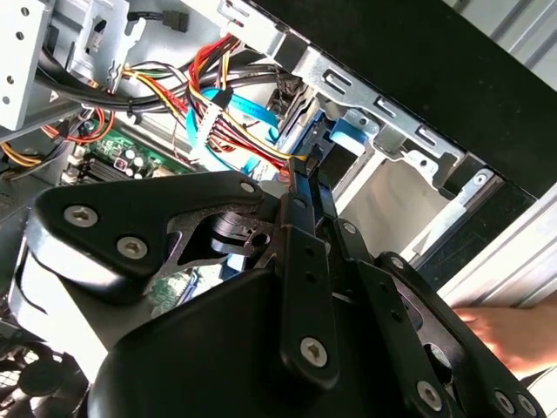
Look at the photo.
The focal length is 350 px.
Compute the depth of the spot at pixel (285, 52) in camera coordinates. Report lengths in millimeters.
I'd say 133 mm.
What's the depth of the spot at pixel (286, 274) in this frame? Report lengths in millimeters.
Around 82 mm.
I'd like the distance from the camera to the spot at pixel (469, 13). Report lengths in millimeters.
Close to 270 mm.
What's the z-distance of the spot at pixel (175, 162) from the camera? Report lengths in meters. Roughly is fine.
That's 0.33 m.
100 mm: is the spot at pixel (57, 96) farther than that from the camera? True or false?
True
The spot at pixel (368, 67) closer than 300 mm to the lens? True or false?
True
